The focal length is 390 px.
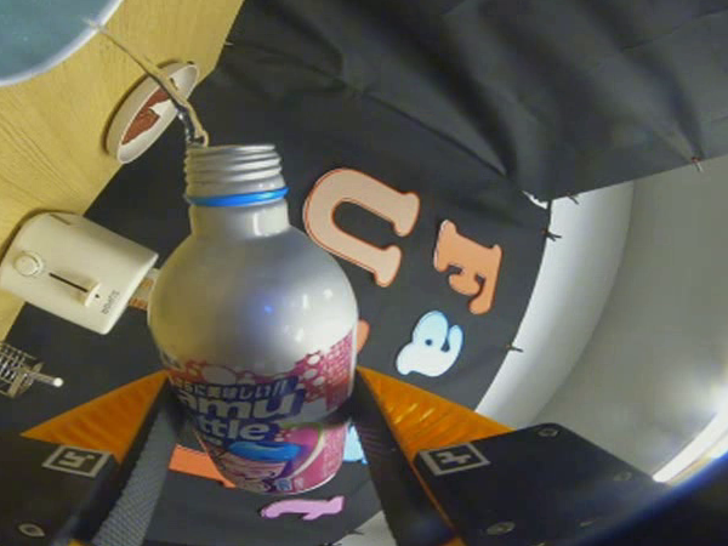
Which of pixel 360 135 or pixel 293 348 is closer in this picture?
pixel 293 348

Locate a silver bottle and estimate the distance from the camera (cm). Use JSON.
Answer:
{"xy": [252, 293], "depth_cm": 10.0}

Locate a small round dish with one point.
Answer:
(148,113)

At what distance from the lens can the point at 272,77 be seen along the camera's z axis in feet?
2.538

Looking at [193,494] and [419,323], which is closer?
[193,494]

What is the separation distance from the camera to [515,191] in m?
1.162

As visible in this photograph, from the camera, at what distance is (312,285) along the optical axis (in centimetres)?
10.9

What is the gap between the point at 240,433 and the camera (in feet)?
0.382

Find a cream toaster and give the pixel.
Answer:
(75, 272)

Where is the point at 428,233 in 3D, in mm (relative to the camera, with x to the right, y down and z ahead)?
(169, -110, 993)

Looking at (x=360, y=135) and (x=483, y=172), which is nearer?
(x=360, y=135)

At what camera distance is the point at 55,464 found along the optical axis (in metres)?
0.058

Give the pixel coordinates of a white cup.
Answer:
(3, 6)

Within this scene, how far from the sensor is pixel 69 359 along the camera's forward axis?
59.1 cm

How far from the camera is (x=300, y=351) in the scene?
106 millimetres

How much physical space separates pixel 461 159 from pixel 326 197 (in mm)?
446

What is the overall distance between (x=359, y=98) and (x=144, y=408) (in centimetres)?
93.4

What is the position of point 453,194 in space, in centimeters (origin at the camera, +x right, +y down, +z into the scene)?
(25.0, -23.1, 102.5)

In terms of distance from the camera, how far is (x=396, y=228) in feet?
3.083

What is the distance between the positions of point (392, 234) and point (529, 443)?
2.835 feet
